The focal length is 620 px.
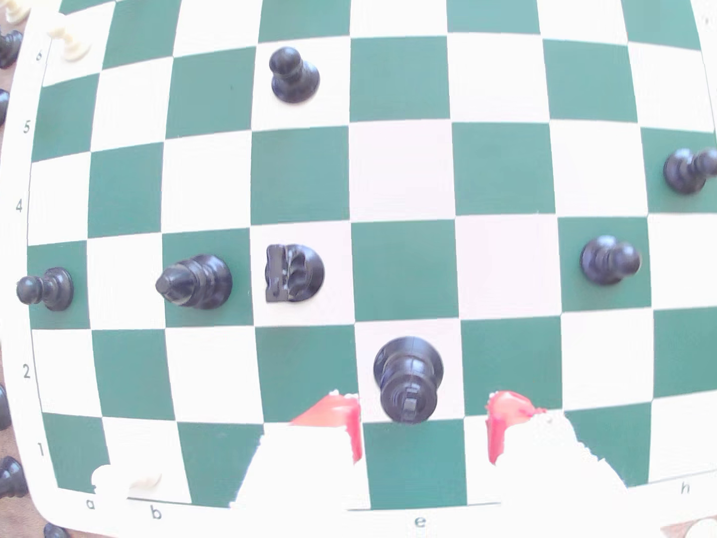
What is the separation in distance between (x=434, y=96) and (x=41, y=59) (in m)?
0.180

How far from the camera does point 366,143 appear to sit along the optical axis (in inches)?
8.45

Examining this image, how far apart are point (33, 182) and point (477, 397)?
0.672ft

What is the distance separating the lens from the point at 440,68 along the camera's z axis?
8.38 inches

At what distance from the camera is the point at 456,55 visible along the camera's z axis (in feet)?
0.697

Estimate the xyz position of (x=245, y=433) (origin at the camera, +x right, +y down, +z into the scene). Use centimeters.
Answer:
(-4.4, 6.2, 22.2)

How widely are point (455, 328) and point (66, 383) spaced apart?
0.164 m

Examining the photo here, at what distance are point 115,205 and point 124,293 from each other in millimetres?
34

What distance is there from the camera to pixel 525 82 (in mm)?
211

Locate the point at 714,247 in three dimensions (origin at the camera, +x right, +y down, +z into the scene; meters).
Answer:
(0.137, -0.009, 0.206)

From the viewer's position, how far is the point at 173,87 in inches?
8.63

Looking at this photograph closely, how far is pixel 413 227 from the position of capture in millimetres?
214

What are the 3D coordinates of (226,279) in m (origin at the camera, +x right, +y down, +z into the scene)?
(-0.048, 0.003, 0.215)

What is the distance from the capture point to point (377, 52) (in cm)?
21.4

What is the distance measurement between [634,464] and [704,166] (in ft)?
0.390

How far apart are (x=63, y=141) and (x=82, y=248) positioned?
0.047 m

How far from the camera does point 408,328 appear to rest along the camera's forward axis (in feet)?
0.707

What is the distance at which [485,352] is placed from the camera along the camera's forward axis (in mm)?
214
